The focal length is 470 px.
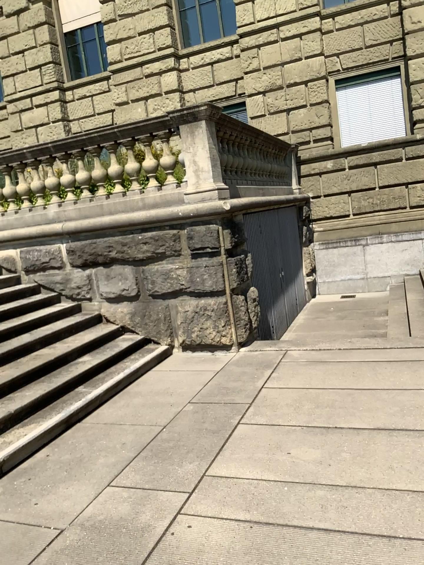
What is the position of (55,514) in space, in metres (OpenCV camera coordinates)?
(-0.92, 1.40, 2.78)

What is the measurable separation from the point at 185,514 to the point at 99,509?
0.54 m

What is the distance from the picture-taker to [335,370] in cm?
456

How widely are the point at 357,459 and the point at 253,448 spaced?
691 mm

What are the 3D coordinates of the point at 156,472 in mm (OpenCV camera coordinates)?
(-355, 1284, 3094)

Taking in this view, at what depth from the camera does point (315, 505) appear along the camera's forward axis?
99.5 inches

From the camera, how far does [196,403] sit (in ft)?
13.7

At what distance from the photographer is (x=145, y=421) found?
393 cm

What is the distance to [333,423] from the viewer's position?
3.45 meters

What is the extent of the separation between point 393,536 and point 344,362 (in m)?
2.63

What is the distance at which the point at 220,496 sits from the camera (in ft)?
8.93

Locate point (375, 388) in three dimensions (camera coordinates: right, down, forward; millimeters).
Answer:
(1395, 952, 4008)

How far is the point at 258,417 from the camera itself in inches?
147

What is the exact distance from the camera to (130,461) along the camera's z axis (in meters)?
3.29

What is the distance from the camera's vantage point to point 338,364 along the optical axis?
4742 millimetres
